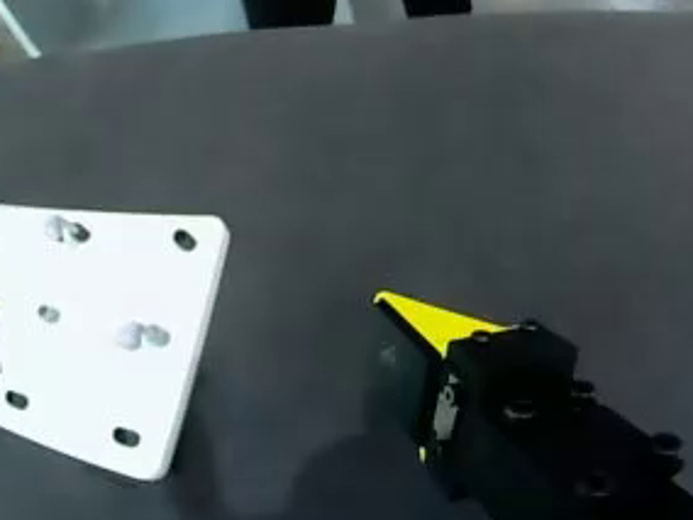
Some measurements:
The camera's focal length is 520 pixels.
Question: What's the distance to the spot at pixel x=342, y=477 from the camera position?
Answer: 23.5 centimeters

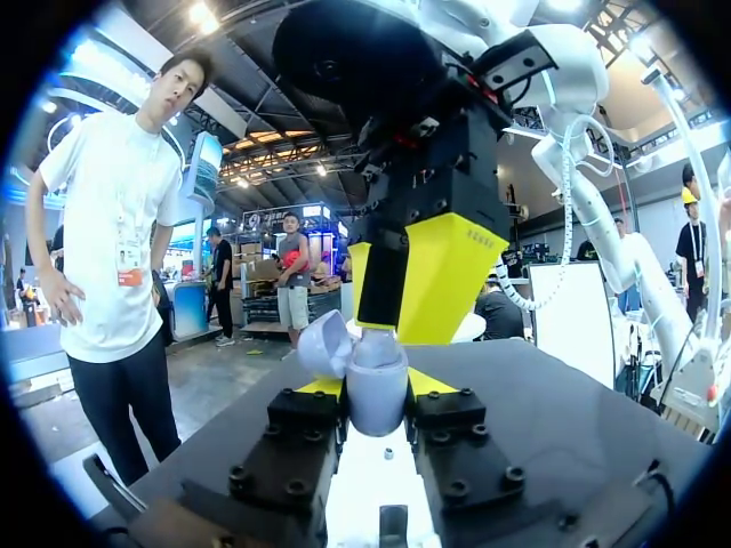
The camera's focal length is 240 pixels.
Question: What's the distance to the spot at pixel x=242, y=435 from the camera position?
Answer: 23.0 centimeters

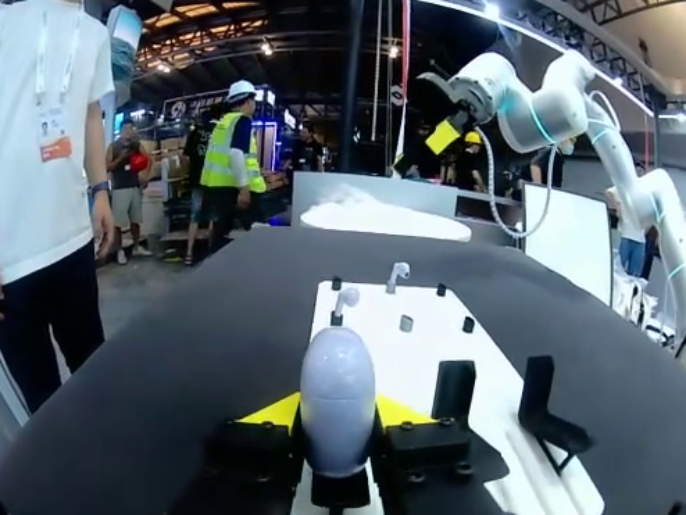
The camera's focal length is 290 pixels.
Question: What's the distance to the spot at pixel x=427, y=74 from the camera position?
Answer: 36.3 centimeters

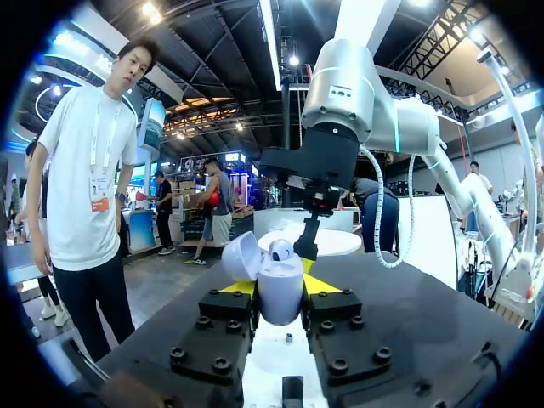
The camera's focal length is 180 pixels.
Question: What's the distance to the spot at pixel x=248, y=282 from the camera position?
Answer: 9.5 centimeters

